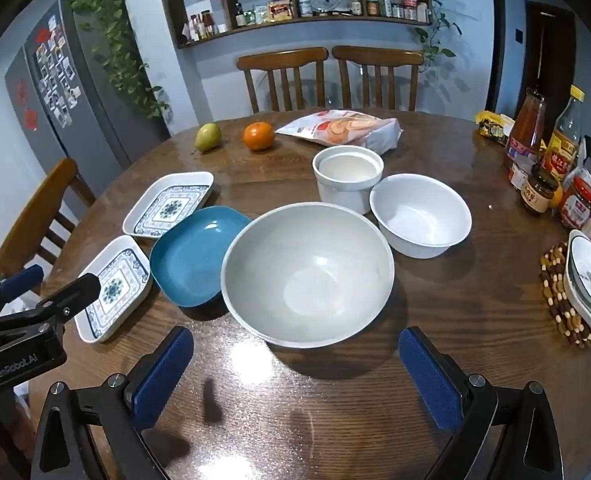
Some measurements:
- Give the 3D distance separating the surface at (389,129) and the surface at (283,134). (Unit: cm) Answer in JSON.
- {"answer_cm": 23.0}
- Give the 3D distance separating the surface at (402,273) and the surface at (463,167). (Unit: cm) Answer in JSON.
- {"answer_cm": 27.9}
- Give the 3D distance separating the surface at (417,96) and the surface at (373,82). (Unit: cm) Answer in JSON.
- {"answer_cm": 33.0}
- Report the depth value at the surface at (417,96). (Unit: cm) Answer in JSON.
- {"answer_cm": 113.1}
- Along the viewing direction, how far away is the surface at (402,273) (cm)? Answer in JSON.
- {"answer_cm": 24.1}
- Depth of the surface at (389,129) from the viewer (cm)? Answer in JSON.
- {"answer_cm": 35.6}
